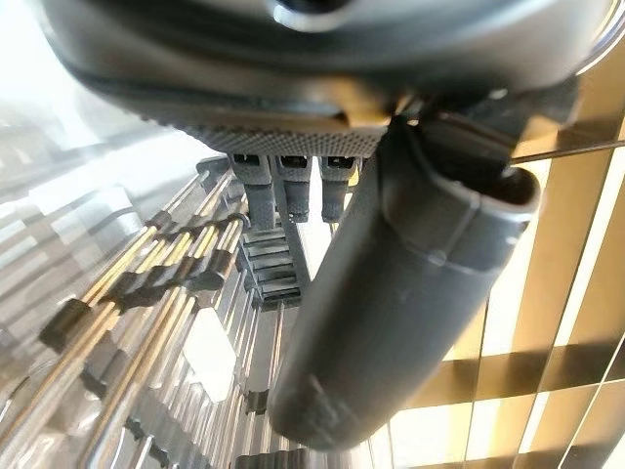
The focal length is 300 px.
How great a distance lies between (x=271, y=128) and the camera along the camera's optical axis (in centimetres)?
6.4

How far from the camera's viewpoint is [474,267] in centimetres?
5.2

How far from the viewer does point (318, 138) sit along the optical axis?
2.72 inches

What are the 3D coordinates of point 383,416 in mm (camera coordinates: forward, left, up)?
(72, -14, -41)

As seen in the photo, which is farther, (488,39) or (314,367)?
(314,367)

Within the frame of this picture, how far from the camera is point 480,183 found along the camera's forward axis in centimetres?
5.0

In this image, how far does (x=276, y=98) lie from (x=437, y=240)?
1.44 inches

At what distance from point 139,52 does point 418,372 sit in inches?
3.05

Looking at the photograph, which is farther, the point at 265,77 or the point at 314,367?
the point at 314,367

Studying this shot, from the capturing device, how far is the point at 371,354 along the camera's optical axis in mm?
62

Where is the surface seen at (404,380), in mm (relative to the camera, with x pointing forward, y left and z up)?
(65, -18, -29)

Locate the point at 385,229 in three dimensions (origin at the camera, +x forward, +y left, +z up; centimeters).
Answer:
(5.3, -1.1, 0.3)

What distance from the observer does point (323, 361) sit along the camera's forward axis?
0.07 m

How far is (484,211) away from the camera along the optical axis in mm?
48

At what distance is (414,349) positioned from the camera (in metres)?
0.06

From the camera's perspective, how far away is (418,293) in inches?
2.14

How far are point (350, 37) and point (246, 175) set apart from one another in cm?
9.5

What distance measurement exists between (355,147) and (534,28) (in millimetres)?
40

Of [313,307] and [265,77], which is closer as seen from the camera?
[265,77]

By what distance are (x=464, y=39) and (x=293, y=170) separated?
0.10m
